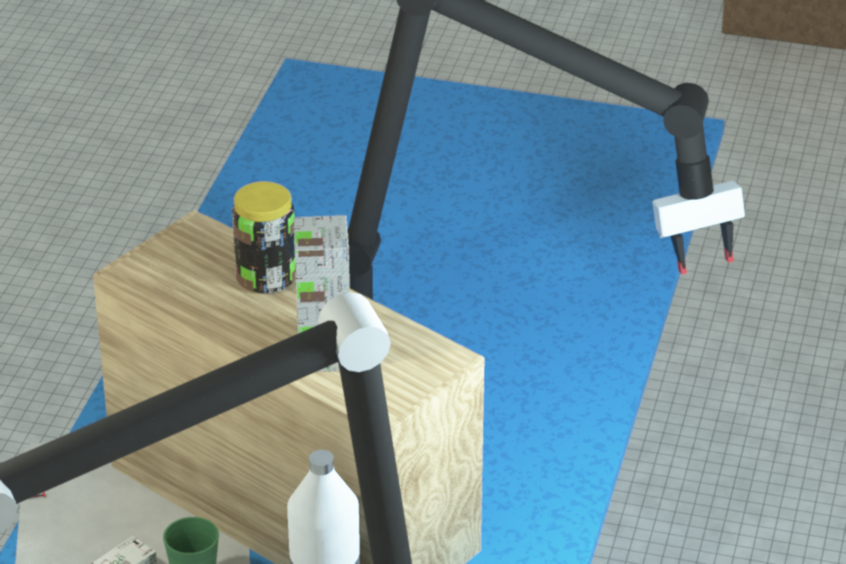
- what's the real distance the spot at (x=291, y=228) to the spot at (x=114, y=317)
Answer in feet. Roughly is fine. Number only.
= 1
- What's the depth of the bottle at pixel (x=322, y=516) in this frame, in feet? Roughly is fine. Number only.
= 10
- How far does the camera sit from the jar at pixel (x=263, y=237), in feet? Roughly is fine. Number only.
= 11
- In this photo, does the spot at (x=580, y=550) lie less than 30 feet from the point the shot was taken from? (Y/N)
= Y.
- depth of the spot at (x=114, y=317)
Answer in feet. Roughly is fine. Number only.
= 11
